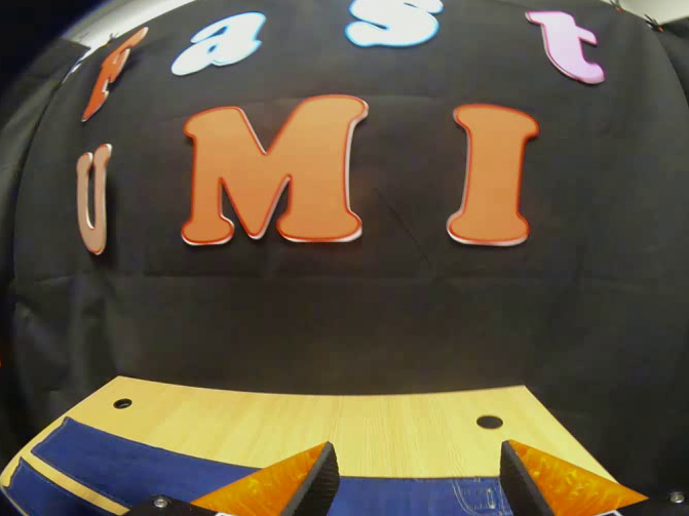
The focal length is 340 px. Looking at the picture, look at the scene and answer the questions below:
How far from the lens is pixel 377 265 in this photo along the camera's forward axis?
2.184ft

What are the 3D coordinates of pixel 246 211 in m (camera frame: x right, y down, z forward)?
(-0.205, -0.112, 0.668)

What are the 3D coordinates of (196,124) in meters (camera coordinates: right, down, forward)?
(-0.351, -0.351, 0.649)

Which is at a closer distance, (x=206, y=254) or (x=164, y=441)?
(x=164, y=441)

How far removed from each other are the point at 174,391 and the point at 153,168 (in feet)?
2.067

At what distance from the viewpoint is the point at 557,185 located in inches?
23.63

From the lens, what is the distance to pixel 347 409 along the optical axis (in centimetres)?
65.9

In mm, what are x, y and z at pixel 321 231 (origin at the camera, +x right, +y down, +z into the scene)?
(-46, -61, 662)

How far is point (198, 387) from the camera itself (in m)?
0.765

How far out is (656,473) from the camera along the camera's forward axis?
1.241ft

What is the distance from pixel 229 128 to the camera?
64.3cm

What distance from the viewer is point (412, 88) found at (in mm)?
599

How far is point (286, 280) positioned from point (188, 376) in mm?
426

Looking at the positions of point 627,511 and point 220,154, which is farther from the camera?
point 220,154

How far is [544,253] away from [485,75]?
0.480 m

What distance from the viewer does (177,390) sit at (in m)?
0.742

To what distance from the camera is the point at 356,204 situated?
0.647 metres

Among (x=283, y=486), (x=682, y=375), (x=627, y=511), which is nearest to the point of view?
(x=627, y=511)

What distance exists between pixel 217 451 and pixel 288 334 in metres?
0.329

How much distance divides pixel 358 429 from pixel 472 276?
43.0cm

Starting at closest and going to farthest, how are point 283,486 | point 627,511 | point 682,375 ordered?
point 627,511 < point 283,486 < point 682,375

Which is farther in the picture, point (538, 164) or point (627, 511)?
point (538, 164)

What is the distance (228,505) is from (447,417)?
64.6cm
